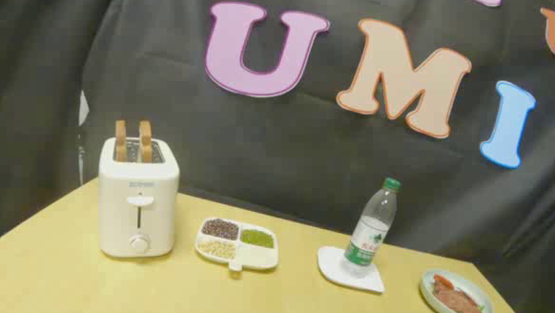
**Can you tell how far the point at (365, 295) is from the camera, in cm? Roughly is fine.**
52 cm.

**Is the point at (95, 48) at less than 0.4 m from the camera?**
No.

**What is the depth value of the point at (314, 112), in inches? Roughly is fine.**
35 in.

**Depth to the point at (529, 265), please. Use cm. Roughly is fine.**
94 cm.

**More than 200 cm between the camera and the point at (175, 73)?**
No.

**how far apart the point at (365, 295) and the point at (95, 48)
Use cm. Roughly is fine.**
106 cm.

